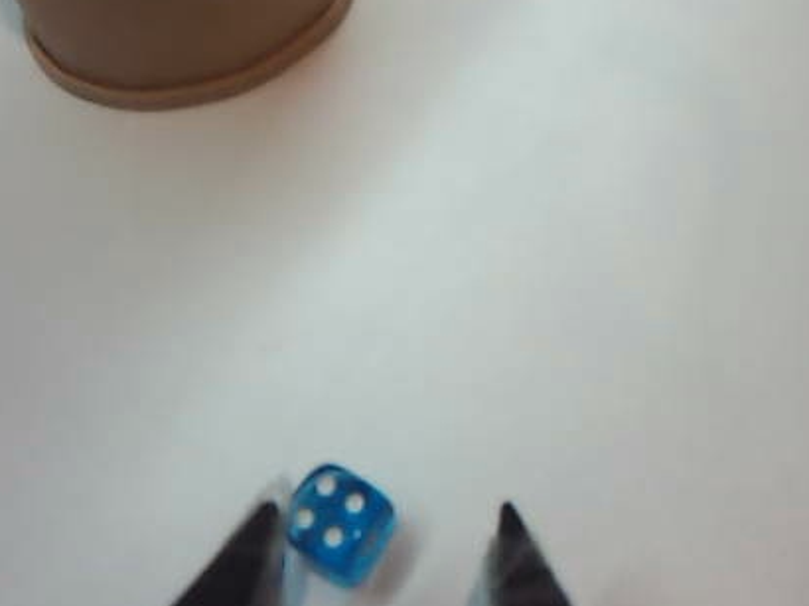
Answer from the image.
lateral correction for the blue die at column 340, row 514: Left by 0.8 cm
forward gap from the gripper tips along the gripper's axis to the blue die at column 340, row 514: 1.7 cm
